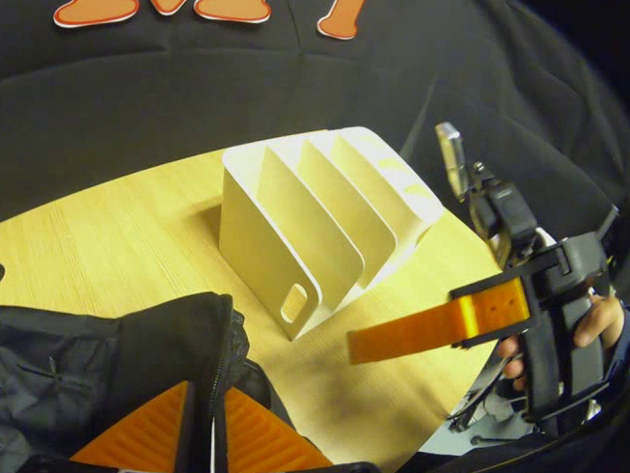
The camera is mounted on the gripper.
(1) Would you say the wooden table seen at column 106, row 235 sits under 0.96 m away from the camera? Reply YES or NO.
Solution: YES.
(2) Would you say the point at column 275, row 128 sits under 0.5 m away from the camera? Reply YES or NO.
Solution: NO.
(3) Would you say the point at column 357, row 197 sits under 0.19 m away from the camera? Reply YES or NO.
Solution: NO.
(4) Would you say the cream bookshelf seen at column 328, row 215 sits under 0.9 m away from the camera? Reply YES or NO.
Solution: YES.
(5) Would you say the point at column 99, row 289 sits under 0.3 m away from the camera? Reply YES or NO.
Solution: NO.
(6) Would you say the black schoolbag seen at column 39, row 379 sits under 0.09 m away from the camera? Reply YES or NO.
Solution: NO.
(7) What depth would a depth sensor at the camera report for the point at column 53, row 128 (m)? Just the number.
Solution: 0.341
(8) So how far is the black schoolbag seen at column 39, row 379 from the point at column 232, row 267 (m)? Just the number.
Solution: 0.348
